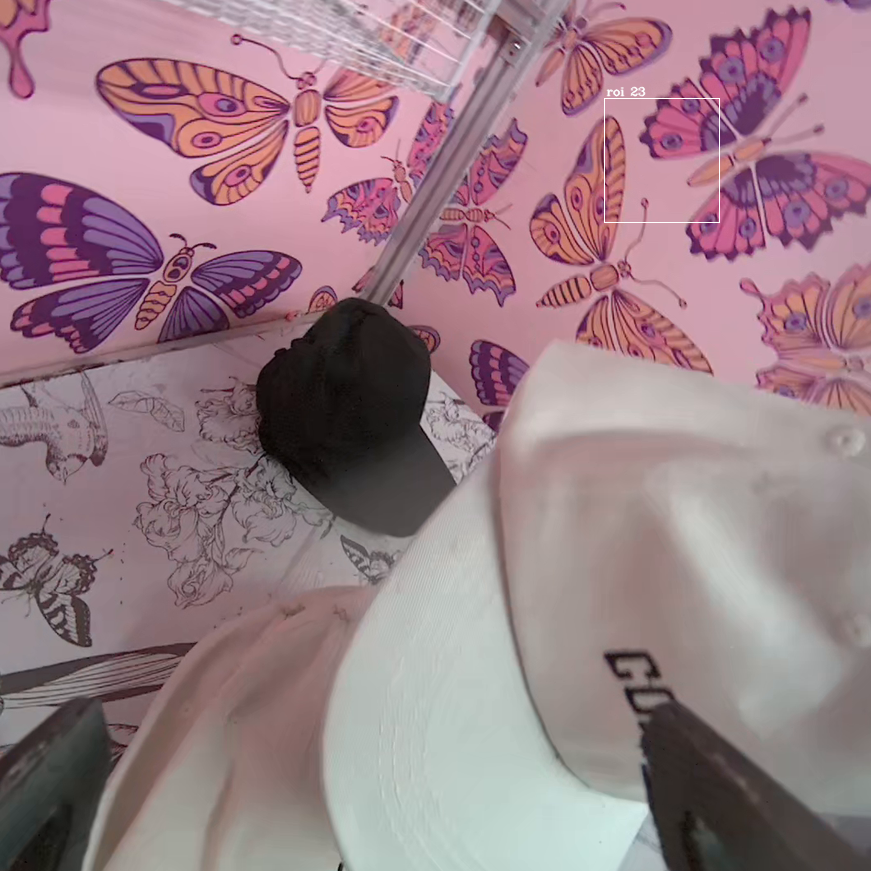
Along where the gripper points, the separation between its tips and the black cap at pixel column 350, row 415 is 382 mm.
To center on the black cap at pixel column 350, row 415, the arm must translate left.
